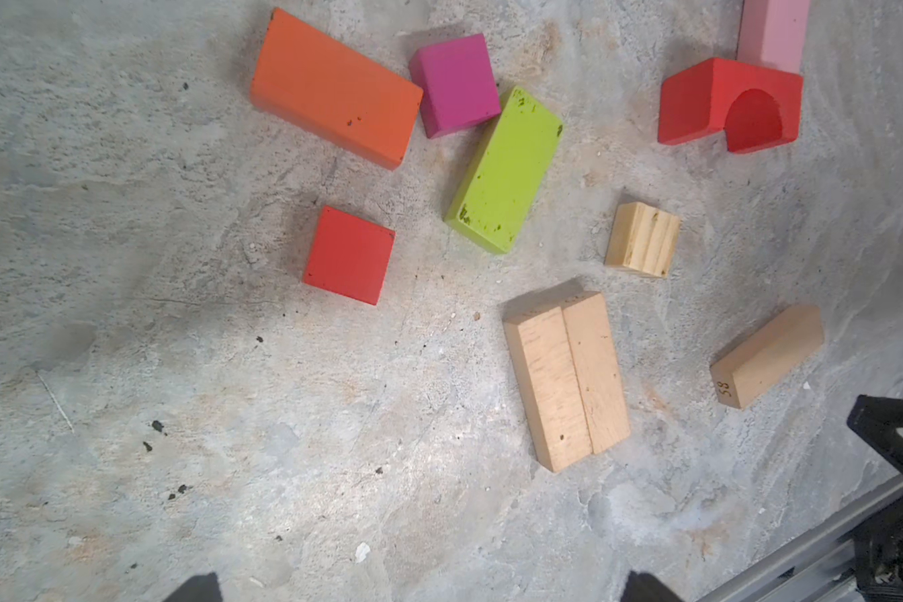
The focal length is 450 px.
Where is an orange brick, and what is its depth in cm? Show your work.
Location: (334, 87)
Edge pixels: (314, 133), (354, 51)
Size in pixels = √((354 - 314)² + (133 - 51)²) = 91 px
Physical size ≈ 3.3 cm
Depth = focal length × physical size / size in pixels = 450 × 3.3 / 91 = 16.3 cm
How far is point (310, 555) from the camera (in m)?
0.205
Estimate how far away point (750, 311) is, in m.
0.275
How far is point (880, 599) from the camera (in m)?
0.331
